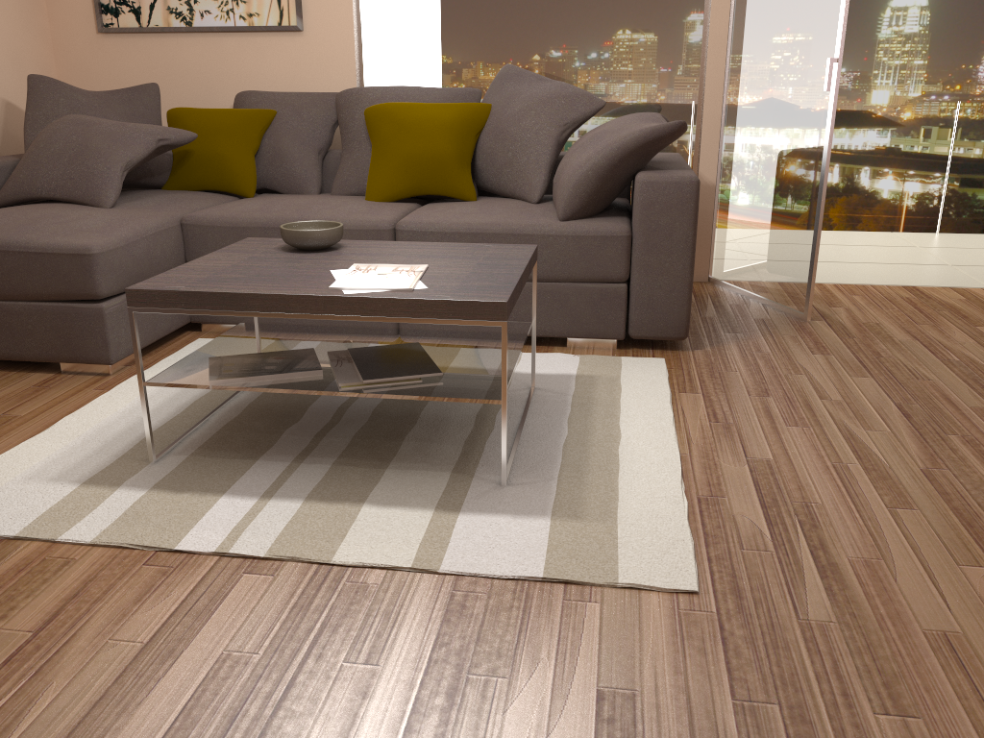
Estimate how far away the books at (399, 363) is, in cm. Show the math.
Endpoints: (347, 350), (441, 374)
Physical size ≈ 30.5 cm
Size in pixels = sqrt((441 - 347)^2 + (374 - 350)^2) = 97 px
Focal length ≈ 850 px
Depth = focal length * physical size / size in pixels = 850 * 30.5 / 97 = 267.3 cm
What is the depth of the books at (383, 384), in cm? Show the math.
Endpoints: (338, 386), (430, 382)
Physical size ≈ 28.9 cm
Size in pixels = sqrt((430 - 338)^2 + (386 - 382)^2) = 92 px
Depth = focal length * physical size / size in pixels = 850 * 28.9 / 92 = 267.0 cm
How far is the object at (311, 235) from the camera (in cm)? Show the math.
Endpoints: (280, 235), (342, 235)
Physical size ≈ 22.3 cm
Size in pixels = 342 - 280 = 62 px
Depth = focal length * physical size / size in pixels = 850 * 22.3 / 62 = 305.7 cm
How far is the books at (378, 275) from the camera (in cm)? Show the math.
Endpoints: (331, 284), (426, 286)
Physical size ≈ 28.9 cm
Size in pixels = sqrt((426 - 331)^2 + (286 - 284)^2) = 95 px
Depth = focal length * physical size / size in pixels = 850 * 28.9 / 95 = 258.6 cm
